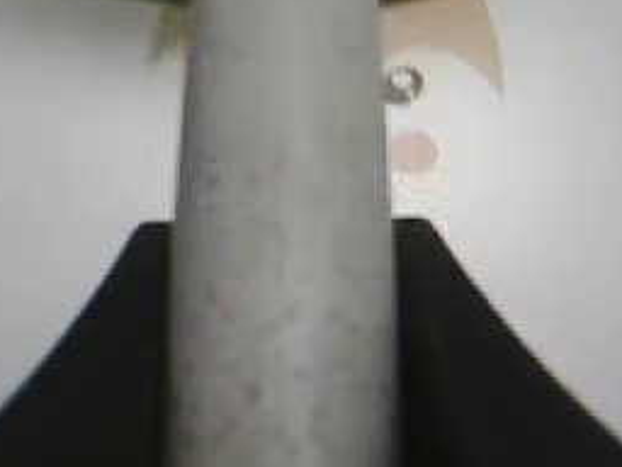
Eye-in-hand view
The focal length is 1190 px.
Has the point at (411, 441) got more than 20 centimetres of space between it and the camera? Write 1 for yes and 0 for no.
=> 0
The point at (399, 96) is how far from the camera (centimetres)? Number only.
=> 29.8
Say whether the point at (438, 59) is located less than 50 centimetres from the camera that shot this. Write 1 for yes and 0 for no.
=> 1
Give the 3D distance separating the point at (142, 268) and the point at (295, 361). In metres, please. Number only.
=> 0.023
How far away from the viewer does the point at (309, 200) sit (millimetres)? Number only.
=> 94
